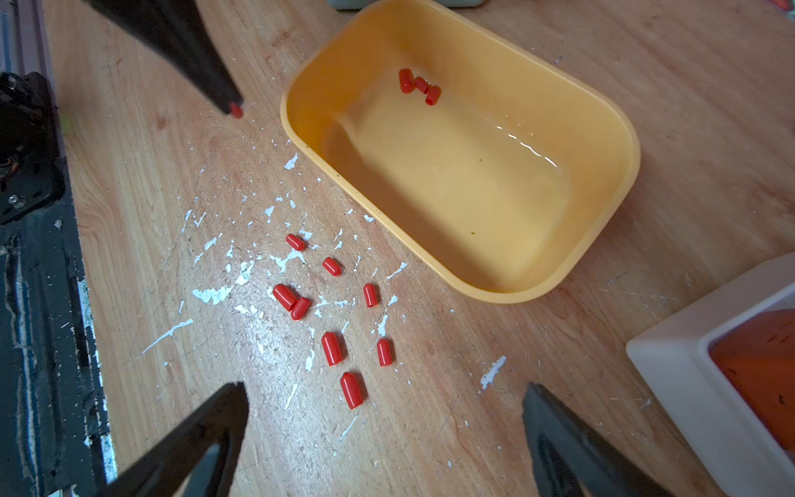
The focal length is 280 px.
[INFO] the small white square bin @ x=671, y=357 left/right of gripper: right
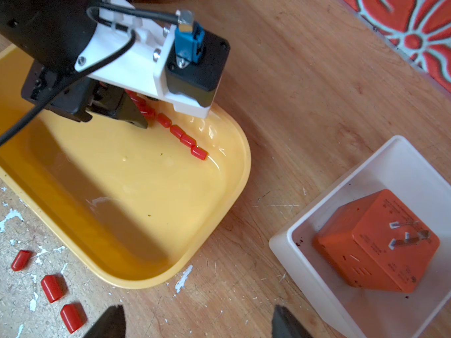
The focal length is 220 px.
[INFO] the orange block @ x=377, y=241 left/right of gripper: right
